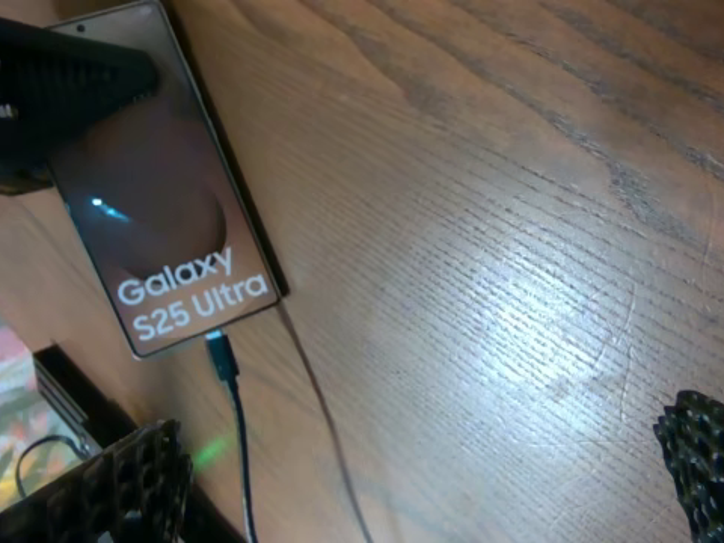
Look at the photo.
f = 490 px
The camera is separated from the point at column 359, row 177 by 207 mm.
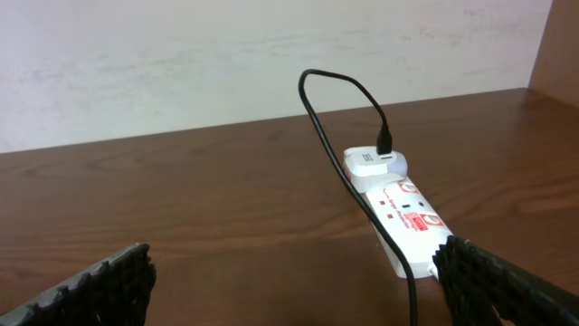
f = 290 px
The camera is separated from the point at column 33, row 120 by 587 mm.
